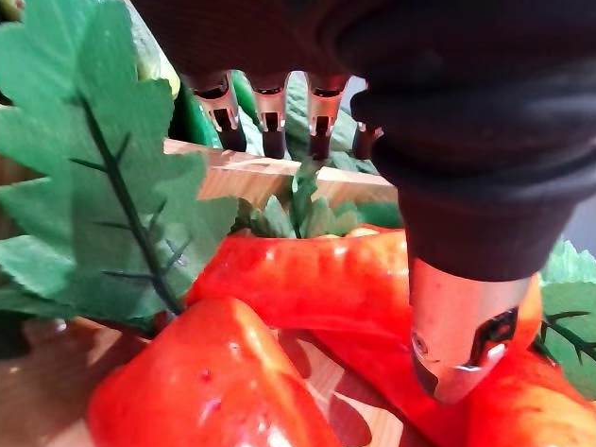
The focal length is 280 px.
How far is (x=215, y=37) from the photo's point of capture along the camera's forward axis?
0.081m

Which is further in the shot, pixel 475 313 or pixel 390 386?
pixel 390 386

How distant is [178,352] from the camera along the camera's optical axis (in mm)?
88

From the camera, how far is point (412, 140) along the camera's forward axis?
0.197 feet

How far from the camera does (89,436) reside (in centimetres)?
9.2

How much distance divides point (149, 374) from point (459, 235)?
0.311 ft

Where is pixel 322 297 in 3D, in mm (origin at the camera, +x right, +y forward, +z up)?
(11, 123, -32)

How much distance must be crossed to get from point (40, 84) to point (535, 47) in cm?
10.8

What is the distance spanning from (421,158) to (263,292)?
0.084 metres

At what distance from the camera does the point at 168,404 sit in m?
0.080

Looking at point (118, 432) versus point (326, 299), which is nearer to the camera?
point (118, 432)

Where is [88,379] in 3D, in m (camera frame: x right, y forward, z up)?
(-0.075, 0.103, -0.056)

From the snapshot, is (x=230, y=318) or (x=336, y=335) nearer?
(x=230, y=318)

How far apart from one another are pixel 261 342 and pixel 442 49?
90 mm

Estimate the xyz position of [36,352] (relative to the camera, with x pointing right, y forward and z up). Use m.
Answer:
(-0.093, 0.102, -0.046)

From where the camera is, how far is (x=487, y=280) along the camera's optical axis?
70mm

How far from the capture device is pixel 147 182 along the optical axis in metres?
0.085

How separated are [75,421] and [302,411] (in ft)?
0.250

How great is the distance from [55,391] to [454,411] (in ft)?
0.520

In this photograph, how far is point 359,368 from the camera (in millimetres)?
140

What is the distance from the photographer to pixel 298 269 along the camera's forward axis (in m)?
0.124
